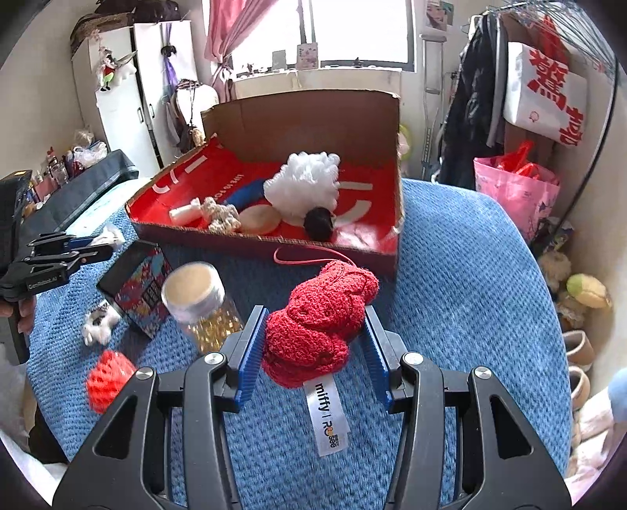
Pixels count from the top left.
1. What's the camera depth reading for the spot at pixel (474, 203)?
0.316 metres.
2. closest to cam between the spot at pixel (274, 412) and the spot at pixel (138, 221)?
The spot at pixel (274, 412).
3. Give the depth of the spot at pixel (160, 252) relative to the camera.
0.195 metres.
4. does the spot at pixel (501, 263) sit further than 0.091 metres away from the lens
Yes.
